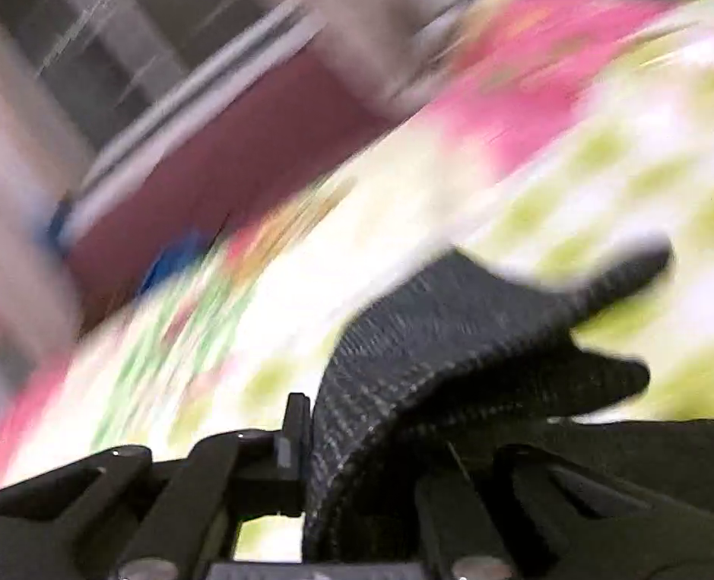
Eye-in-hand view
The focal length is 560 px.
more distant of point (712, 197) / point (262, 26): point (262, 26)
3D distance between point (32, 45) and point (339, 63): 179cm
depth of point (12, 218): 228cm
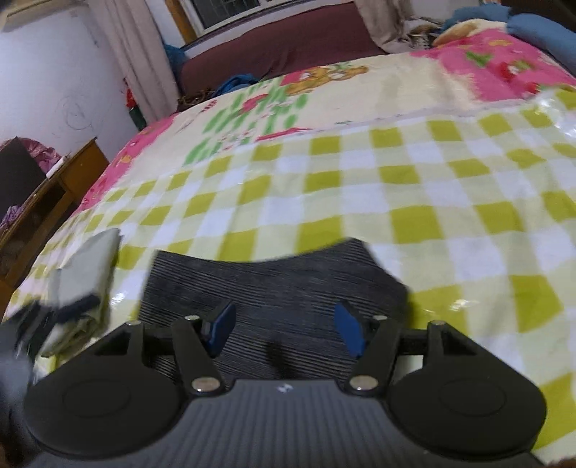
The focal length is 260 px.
more distant of point (428, 312) / point (130, 193): point (130, 193)
3D distance between point (377, 34) and point (99, 208): 192cm
depth of point (268, 110): 66cm
